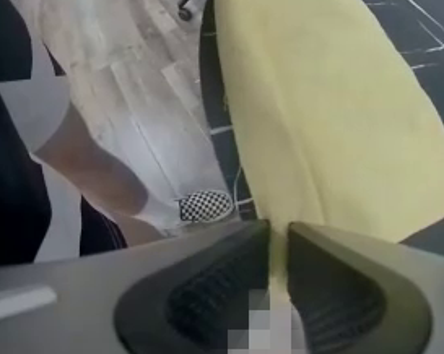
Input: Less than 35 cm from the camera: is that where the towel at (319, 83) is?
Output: yes
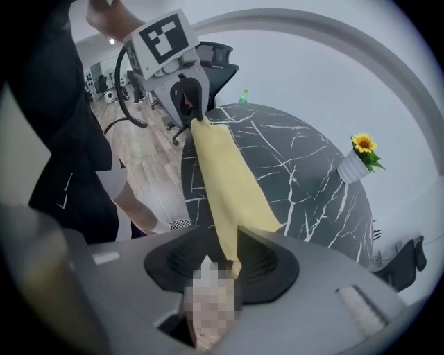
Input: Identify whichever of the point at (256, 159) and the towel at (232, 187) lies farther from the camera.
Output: It would be the point at (256, 159).
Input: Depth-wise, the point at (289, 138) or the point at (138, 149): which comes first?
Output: The point at (289, 138), it seems.
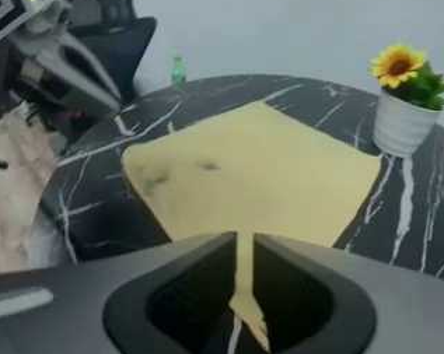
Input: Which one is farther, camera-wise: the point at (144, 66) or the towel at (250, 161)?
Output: The point at (144, 66) lies farther out.
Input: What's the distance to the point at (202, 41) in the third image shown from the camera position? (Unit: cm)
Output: I'd estimate 96.6 cm.
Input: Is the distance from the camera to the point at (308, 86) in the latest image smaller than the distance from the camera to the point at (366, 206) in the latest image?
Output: no
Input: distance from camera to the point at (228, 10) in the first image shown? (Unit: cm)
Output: It's about 16.1 cm away.
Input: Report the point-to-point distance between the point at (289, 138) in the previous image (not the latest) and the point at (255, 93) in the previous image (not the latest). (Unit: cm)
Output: Close to 68.7 cm.
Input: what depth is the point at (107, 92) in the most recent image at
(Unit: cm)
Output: 20.4 cm from the camera.
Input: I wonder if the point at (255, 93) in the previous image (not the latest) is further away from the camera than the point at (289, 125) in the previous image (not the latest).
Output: yes
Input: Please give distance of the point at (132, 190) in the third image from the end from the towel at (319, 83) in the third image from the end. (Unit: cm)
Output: ~57.2 cm
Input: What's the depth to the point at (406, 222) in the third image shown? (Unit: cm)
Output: Roughly 19.3 cm from the viewpoint.
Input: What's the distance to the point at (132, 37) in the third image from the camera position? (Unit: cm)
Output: Estimated at 74.6 cm.
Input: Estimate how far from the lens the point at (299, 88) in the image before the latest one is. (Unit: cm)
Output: Maybe 54.0 cm.
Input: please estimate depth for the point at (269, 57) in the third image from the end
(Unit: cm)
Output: About 15.3 cm from the camera.
